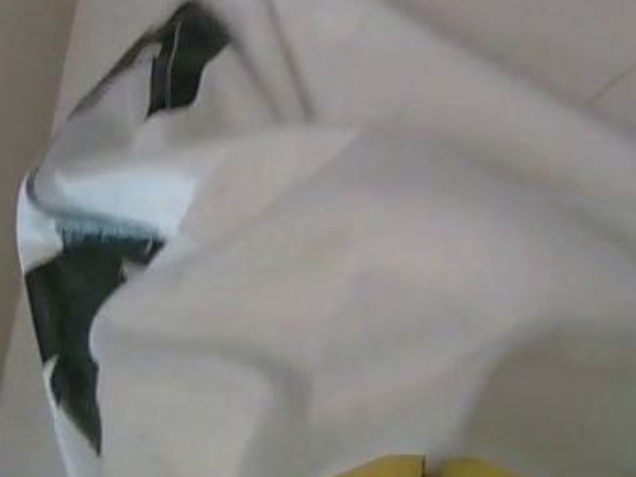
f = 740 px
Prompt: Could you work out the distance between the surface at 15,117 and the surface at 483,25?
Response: About 43.6 cm.

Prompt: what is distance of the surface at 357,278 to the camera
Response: Depth: 15.3 cm.

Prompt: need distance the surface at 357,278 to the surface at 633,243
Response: 5.6 cm or so.

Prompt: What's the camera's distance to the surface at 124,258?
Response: It's about 25.2 cm away.

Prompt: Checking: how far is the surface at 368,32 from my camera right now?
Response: The camera is 22.8 cm from the surface at 368,32.

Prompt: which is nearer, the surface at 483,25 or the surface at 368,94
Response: I'd say the surface at 483,25.

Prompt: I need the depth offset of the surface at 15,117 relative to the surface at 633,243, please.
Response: The surface at 15,117 sits 40.8 cm further back.

